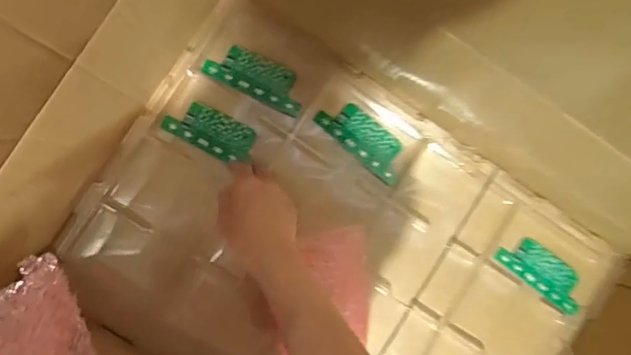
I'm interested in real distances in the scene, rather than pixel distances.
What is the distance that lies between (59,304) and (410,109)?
0.50m

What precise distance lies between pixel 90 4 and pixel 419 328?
0.55 m

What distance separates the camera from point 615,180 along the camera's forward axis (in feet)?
2.05

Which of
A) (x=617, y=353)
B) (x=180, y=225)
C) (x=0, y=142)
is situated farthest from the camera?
(x=180, y=225)

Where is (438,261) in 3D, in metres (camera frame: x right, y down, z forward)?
(0.170, 0.116, 0.671)

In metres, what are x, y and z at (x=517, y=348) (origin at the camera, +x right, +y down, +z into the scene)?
(0.288, 0.244, 0.692)

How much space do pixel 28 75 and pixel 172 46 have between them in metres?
0.27

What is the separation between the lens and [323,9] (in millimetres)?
586

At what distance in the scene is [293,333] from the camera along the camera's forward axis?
0.39 metres

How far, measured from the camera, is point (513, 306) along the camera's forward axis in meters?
0.69

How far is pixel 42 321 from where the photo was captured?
0.29 m

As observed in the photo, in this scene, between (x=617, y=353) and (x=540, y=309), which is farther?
(x=540, y=309)

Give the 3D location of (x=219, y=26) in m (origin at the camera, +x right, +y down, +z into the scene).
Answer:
(-0.125, -0.197, 0.634)

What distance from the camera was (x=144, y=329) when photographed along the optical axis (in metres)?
0.65

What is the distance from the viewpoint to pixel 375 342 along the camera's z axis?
669mm

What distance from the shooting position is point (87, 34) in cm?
39.5

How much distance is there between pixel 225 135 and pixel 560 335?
53.8cm

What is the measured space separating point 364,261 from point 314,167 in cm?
13.9

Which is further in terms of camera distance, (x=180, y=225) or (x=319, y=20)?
(x=180, y=225)

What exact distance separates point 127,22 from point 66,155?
0.515 feet

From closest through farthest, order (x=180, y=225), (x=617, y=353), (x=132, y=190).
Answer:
1. (x=617, y=353)
2. (x=132, y=190)
3. (x=180, y=225)

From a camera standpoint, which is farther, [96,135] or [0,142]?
[96,135]

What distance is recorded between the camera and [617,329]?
62.7cm
